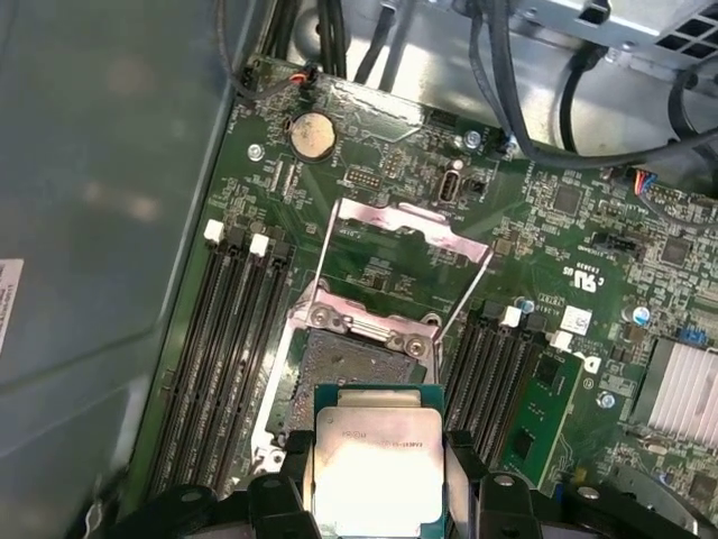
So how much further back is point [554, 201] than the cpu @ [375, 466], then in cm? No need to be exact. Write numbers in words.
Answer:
six centimetres
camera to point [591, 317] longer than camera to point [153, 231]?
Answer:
yes
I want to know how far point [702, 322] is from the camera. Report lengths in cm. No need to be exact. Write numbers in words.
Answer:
twenty-one centimetres
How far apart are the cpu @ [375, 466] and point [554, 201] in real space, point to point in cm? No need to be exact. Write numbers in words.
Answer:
fifteen centimetres
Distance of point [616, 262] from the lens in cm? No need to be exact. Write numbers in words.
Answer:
twenty-one centimetres
